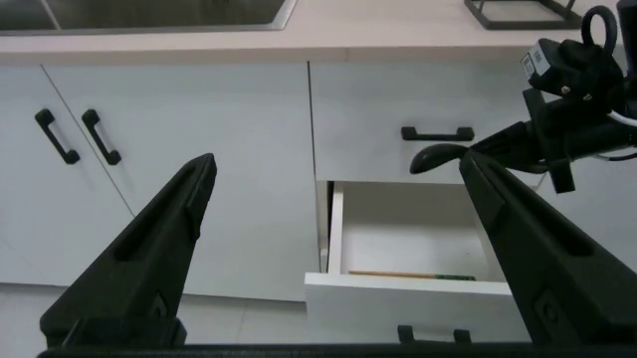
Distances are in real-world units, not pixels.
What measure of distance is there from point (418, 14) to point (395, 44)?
0.476ft

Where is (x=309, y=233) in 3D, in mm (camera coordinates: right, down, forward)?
(-18, 100, 673)

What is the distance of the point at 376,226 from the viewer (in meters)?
0.720

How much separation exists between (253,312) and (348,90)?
2.374 feet

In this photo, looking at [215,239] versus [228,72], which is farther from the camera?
[215,239]

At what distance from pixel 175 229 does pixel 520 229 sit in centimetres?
9.9

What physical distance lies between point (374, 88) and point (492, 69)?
152 mm

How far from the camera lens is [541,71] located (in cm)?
29.4

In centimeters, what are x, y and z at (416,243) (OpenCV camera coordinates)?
(20.6, 12.3, 68.7)

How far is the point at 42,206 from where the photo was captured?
0.691m

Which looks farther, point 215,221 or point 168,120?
point 215,221

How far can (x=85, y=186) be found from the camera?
63.7 centimetres

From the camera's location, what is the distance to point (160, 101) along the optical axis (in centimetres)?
49.5

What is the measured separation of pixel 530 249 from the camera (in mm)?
89

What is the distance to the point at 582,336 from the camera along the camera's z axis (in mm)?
70

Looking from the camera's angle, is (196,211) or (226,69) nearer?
(196,211)

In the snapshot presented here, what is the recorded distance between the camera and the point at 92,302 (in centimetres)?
6.8
